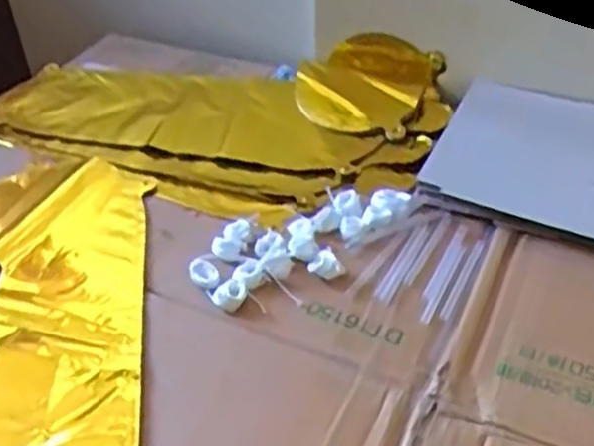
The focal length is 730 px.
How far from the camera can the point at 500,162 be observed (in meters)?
0.58

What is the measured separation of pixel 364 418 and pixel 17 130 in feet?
1.45

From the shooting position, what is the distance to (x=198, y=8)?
104.5 centimetres

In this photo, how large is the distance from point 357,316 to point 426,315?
0.04 metres

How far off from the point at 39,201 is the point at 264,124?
20.3 cm

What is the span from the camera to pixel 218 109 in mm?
679

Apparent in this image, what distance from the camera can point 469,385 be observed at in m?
0.43

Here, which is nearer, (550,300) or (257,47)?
(550,300)

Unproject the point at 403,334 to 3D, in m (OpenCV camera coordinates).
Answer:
(0.067, 0.071, 0.467)

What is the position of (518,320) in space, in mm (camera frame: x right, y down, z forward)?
(141, 62, 475)

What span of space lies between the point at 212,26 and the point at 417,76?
0.46 metres

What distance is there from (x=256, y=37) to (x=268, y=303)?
70.7cm

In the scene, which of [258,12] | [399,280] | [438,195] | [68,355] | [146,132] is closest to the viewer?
[68,355]

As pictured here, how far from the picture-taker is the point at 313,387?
43.6cm

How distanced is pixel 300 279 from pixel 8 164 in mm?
339

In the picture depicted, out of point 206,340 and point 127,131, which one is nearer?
point 206,340

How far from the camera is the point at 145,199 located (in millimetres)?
579

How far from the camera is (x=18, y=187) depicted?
1.956 feet

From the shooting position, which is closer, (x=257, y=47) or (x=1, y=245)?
(x=1, y=245)

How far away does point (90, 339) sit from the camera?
0.46 m

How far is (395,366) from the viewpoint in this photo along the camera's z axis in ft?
1.47

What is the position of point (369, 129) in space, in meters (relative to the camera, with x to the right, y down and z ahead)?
(0.064, -0.082, 0.650)

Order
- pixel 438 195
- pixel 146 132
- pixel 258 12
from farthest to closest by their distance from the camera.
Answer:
pixel 258 12, pixel 146 132, pixel 438 195
